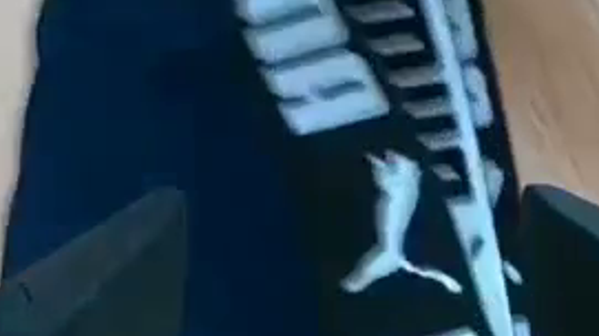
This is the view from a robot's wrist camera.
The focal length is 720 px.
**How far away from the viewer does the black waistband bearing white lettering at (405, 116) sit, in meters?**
0.139 meters

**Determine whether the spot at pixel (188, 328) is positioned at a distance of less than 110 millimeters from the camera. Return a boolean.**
False

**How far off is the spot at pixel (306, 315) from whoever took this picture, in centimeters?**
21.4 centimeters

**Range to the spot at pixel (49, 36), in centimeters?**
27.6 centimeters

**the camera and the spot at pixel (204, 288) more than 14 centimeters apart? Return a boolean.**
True

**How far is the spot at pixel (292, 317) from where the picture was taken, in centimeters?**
21.5 centimeters

